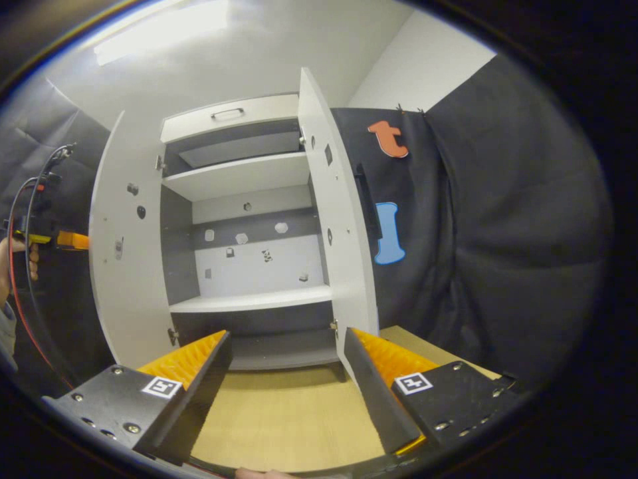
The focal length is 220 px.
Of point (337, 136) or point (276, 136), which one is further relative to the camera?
point (276, 136)

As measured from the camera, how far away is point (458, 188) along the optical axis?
895 mm

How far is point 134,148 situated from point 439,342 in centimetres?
163.7

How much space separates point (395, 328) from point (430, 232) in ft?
1.787

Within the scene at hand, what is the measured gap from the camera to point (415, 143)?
98.8 cm

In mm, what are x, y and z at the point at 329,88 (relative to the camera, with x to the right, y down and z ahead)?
(213, -1933, 1841)

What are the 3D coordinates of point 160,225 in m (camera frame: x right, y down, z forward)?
(-0.464, -0.050, 0.503)

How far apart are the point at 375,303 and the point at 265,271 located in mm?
592

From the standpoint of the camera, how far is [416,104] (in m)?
1.103

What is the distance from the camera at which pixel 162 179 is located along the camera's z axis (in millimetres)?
510

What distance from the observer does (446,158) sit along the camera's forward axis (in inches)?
36.74

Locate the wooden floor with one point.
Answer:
(285, 418)

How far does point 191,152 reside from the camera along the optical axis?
0.622m

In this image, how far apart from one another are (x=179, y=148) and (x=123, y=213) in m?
0.388

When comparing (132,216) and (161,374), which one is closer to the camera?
(161,374)

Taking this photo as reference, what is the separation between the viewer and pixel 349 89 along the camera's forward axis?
74.31 inches

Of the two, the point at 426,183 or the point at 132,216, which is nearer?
the point at 132,216

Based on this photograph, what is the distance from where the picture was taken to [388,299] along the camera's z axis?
0.932 metres
